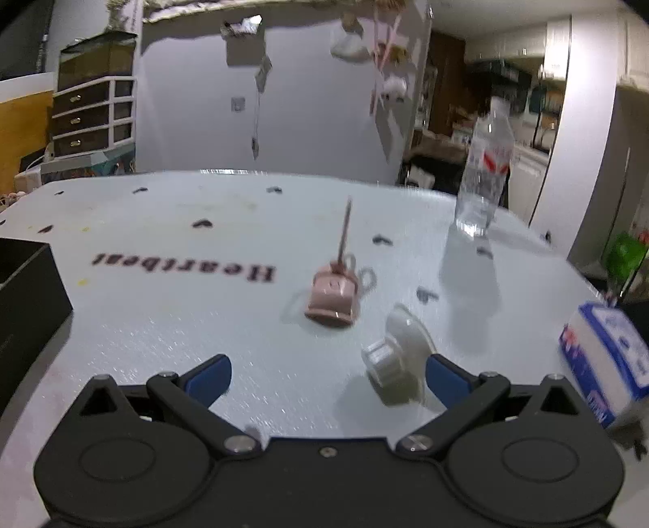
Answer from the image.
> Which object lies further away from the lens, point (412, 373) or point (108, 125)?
point (108, 125)
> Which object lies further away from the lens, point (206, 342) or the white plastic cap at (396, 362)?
point (206, 342)
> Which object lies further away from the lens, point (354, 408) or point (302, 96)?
point (302, 96)
